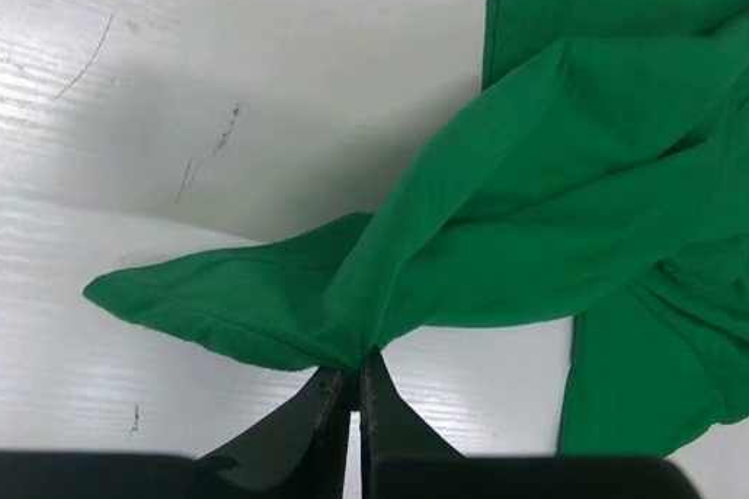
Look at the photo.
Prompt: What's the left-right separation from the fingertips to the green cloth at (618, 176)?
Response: 4.8in to the right

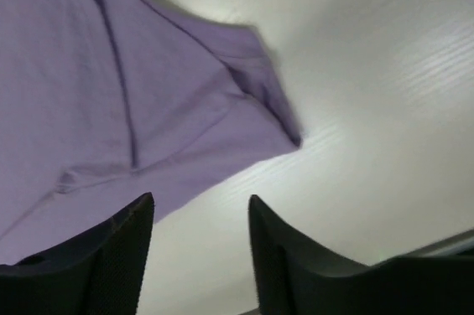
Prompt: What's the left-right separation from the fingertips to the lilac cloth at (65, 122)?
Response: 5.1in to the left

